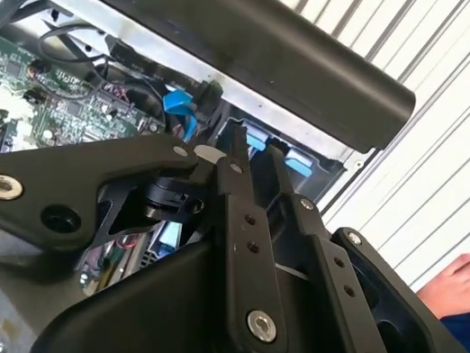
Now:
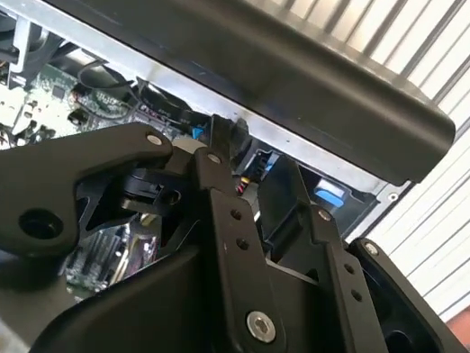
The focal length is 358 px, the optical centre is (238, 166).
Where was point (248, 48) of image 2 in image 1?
[224, 8]
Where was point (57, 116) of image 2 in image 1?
[11, 95]
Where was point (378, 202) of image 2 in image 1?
[345, 169]
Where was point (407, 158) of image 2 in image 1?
[373, 125]
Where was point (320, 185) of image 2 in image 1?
[289, 155]
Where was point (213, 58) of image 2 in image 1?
[189, 17]
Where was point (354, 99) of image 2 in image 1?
[325, 65]
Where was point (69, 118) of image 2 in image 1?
[25, 96]
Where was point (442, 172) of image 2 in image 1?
[397, 159]
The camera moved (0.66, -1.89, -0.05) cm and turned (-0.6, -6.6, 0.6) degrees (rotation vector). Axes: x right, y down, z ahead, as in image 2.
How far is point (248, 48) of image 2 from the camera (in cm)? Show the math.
Same point in image 1: (224, 8)
Lens distortion: small
Without the rotation = (224, 8) rotated by (0.6, 6.6, -0.6) degrees = (264, 3)
Shift in y = 3 - 48 = -45 px
Pixels from centre = 3 - 166 = -163 px
Depth = (focal length · move down - pixels from centre · move ahead) / shift = (358 · (-1.89) - (-163) · (-0.05)) / (-45) = (-676.62 - 8.15) / (-45) = -684.77 / (-45) = 15.2 cm
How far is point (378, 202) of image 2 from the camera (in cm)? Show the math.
Same point in image 1: (345, 169)
Lens distortion: small
Without the rotation = (345, 169) rotated by (0.6, 6.6, -0.6) degrees = (392, 164)
Shift in y = 164 - 202 = -38 px
Pixels from centre = 164 - 166 = -2 px
Depth = (focal length · move down - pixels from centre · move ahead) / shift = (358 · (-1.89) - (-2) · (-0.05)) / (-38) = (-676.62 - 0.1) / (-38) = -676.72 / (-38) = 17.8 cm
